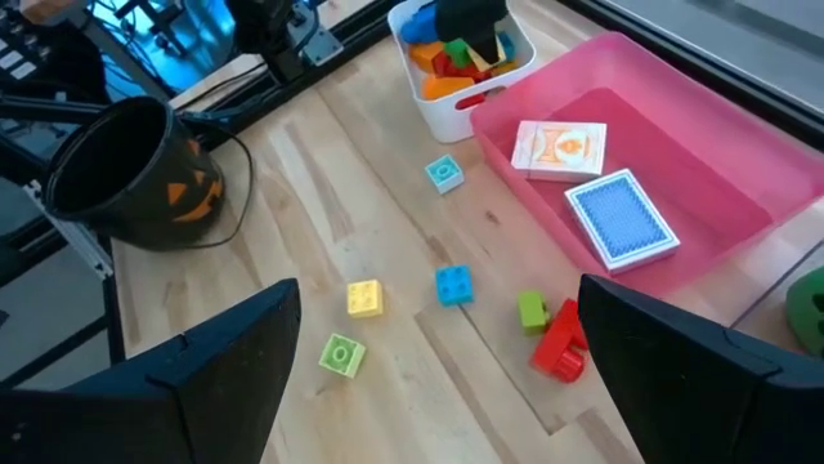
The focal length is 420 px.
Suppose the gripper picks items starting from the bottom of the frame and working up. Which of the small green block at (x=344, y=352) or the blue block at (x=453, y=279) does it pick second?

the blue block

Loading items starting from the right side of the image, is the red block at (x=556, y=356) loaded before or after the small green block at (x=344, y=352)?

before

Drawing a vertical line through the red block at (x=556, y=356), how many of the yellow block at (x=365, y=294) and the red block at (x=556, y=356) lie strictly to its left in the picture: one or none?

one

